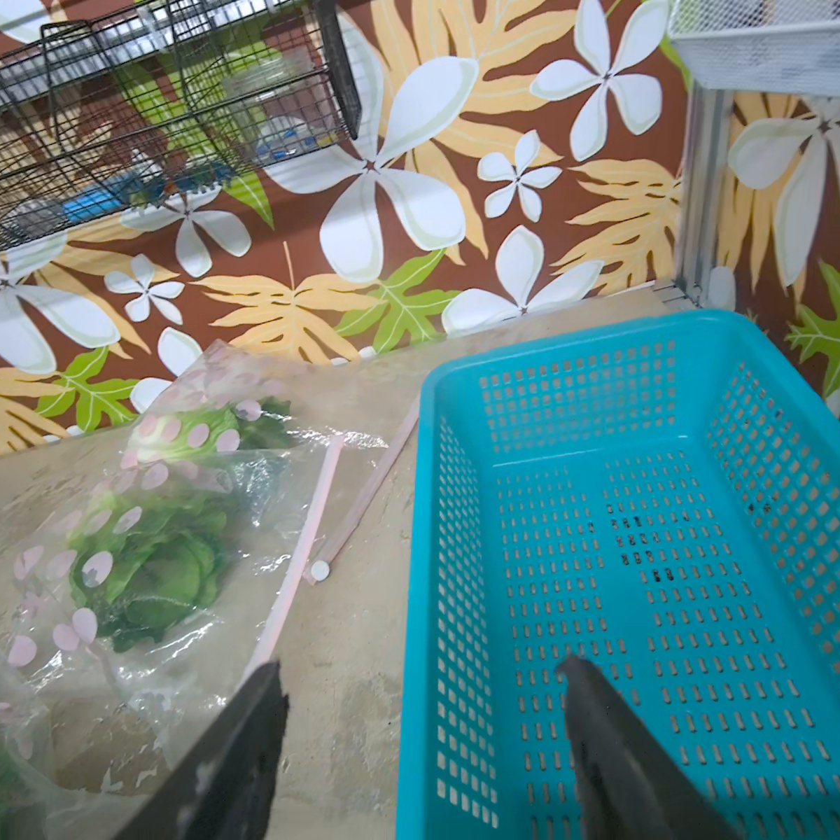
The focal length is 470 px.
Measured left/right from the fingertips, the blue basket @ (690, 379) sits 22.6 centimetres to the right.
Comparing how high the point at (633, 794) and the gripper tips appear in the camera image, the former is lower.
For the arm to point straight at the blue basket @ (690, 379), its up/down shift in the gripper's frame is 6.3 centimetres down.
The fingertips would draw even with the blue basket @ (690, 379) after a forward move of 31.2 centimetres.
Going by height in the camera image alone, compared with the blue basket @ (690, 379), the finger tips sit lower.
